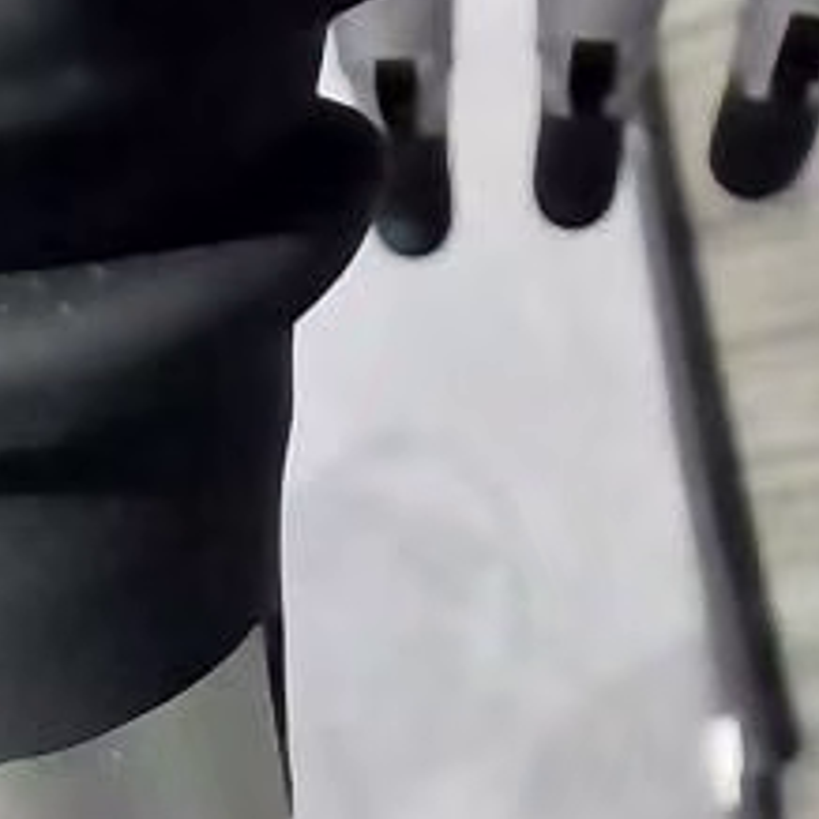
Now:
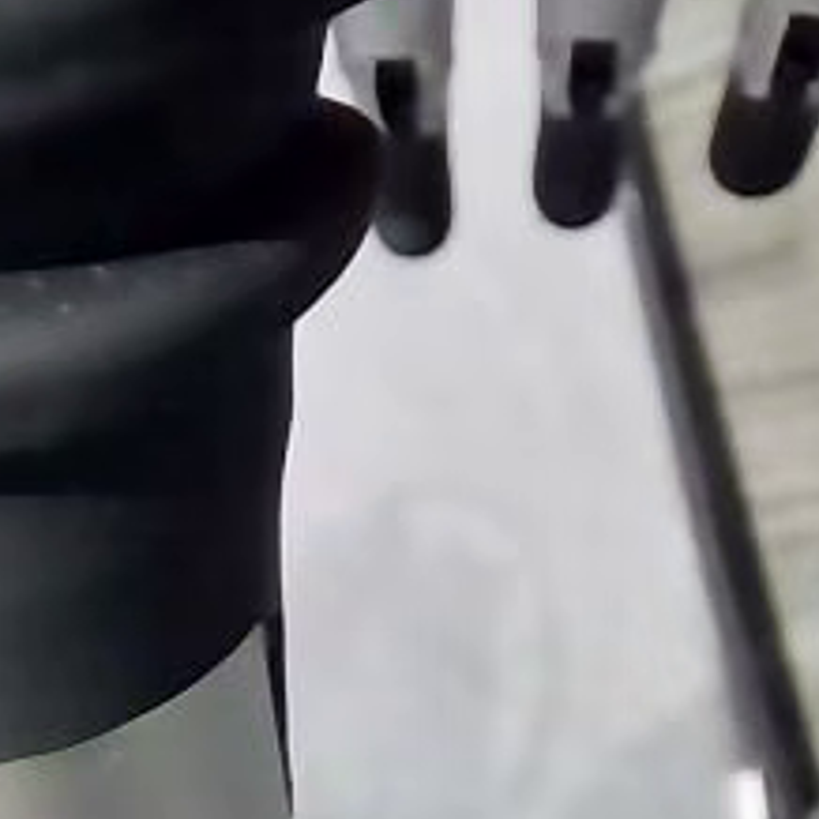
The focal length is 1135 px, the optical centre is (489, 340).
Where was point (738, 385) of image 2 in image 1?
[738, 338]
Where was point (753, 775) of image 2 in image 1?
[731, 723]
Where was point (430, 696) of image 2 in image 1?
[415, 621]
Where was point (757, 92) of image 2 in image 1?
on the gripper
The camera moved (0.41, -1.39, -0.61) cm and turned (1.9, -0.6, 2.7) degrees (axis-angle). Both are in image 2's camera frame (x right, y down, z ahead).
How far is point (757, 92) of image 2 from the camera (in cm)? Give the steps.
Same point in image 1: it moves with the camera, so can't triangulate
Estimated depth ≈ 15.4 cm
